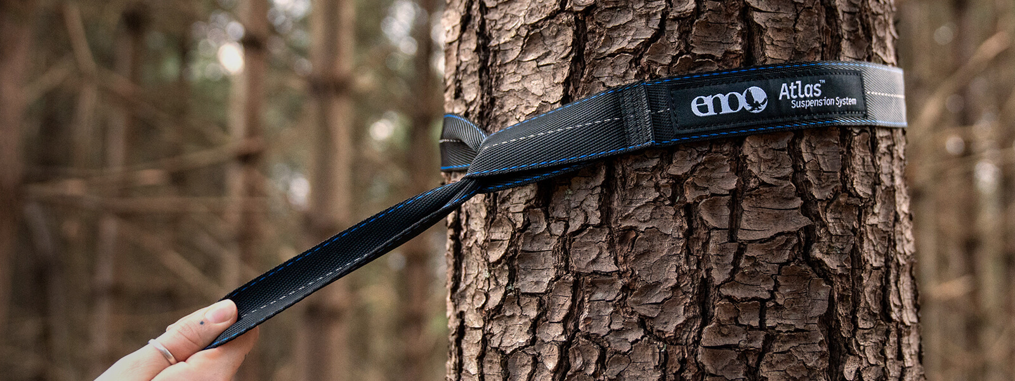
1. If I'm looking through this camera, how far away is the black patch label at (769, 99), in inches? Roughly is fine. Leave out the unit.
17
